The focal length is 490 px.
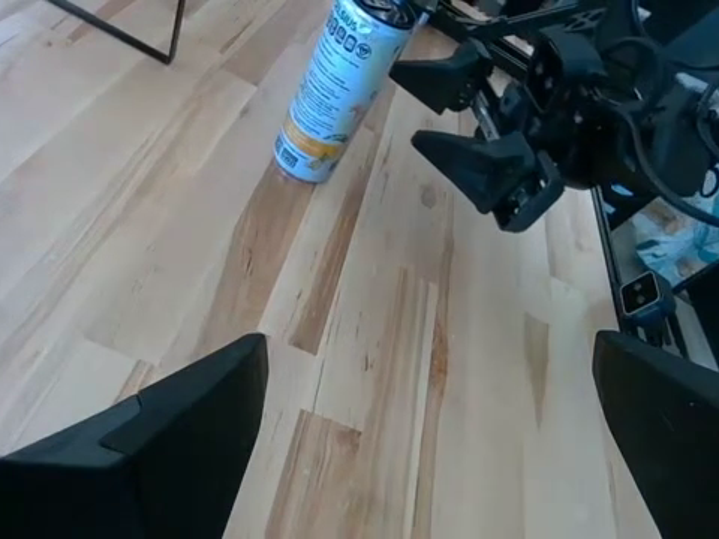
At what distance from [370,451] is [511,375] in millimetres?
155

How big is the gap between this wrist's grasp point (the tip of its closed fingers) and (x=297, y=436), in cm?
21.7

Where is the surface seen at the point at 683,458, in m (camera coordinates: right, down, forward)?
(0.052, 0.031, 0.074)

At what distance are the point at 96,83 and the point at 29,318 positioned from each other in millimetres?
208

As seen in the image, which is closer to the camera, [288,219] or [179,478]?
[179,478]

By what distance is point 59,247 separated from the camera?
305 millimetres

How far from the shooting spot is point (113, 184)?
0.345 m

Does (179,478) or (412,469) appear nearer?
(179,478)

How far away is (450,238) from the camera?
18.68 inches

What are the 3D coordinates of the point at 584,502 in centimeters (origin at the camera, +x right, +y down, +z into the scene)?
(17.6, 18.1, 36.4)

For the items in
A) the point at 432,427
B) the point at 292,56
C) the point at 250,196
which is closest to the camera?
the point at 432,427

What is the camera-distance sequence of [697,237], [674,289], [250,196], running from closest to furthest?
[250,196] → [697,237] → [674,289]

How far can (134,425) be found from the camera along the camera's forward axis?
0.068 metres

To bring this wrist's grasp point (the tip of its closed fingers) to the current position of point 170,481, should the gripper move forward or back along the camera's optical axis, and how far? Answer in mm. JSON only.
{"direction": "back", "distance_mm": 38}

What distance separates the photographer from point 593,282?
1.784 ft

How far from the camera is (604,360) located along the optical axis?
0.098m

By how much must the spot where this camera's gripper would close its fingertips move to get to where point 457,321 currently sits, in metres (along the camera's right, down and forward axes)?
(0.069, 0.025, 0.307)

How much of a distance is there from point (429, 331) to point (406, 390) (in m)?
0.060

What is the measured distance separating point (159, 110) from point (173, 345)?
0.685 feet

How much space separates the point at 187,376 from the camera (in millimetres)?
85

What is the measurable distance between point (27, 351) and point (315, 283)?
0.597 ft

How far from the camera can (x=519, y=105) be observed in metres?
0.369

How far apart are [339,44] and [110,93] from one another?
19.0cm

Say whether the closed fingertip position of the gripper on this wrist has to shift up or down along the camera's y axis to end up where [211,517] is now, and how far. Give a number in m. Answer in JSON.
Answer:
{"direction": "down", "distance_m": 0.022}

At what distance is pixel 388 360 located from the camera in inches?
14.28

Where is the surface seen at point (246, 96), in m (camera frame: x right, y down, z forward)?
(-0.105, -0.162, 0.461)

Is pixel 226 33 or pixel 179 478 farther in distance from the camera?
pixel 226 33
